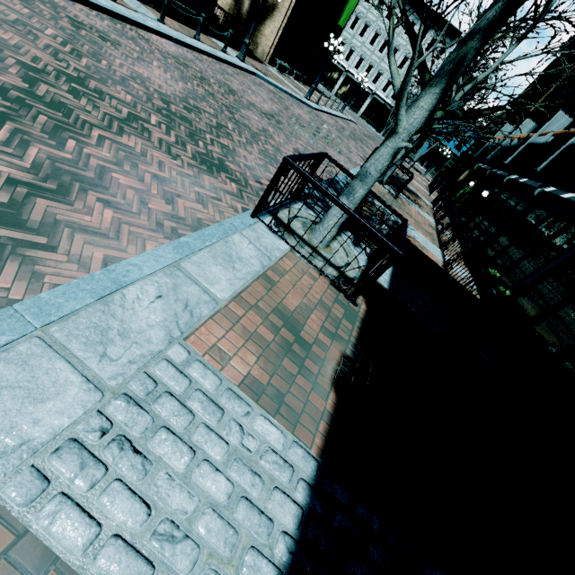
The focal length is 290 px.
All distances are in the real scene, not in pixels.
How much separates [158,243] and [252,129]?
6286 millimetres

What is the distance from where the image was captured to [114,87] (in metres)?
5.11

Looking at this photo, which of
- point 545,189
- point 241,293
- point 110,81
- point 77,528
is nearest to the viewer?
point 77,528

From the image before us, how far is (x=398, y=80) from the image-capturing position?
350 cm

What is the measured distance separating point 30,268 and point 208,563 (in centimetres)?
238

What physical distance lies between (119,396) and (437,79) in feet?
15.9

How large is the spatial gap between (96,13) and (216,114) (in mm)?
4049

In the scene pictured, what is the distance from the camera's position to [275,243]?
4.28m

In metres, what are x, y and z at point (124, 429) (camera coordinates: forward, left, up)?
(1.76, 1.00, -0.87)

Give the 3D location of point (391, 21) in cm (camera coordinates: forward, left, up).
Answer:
(323, -117, 300)

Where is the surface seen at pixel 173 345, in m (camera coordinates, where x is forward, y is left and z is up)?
(2.31, 0.91, -0.46)

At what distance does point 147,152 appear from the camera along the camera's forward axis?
4289 mm

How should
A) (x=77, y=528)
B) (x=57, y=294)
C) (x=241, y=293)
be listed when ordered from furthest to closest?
(x=241, y=293) → (x=57, y=294) → (x=77, y=528)

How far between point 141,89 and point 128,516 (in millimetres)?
6937

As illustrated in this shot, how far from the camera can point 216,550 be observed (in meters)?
1.62

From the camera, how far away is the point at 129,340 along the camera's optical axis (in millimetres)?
2143

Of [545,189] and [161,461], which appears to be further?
[545,189]

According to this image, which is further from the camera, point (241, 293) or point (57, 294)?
point (241, 293)

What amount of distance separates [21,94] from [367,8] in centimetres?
4937

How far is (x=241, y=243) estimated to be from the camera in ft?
12.4

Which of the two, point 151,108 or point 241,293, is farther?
point 151,108

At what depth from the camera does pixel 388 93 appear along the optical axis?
3994cm

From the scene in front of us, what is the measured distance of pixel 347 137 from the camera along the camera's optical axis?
18688 millimetres
